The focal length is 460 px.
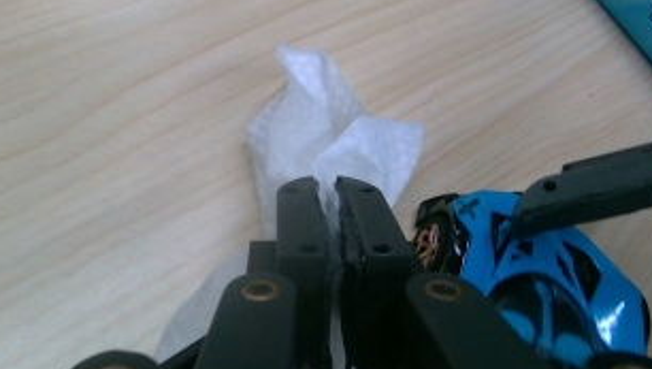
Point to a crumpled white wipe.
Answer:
[320, 133]

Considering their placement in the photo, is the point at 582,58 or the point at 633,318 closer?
the point at 633,318

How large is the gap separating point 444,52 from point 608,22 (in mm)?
103

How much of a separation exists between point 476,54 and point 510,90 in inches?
0.82

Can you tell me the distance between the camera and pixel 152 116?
14.6 cm

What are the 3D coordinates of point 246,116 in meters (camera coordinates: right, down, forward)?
(-0.028, -0.023, 0.157)

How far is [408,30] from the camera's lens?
0.197 meters

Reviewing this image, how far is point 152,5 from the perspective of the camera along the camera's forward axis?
16.3cm

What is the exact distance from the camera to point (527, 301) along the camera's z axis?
132 mm

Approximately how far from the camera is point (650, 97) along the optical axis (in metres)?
0.227

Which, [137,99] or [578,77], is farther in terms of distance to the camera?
[578,77]

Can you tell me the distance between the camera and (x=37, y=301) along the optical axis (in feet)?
0.376

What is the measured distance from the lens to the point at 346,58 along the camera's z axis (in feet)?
0.594

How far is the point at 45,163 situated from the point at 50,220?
0.018 metres

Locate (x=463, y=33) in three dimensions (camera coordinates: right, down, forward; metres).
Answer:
(0.059, -0.066, 0.207)

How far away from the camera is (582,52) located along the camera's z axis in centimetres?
22.6

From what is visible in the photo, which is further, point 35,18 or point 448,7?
point 448,7
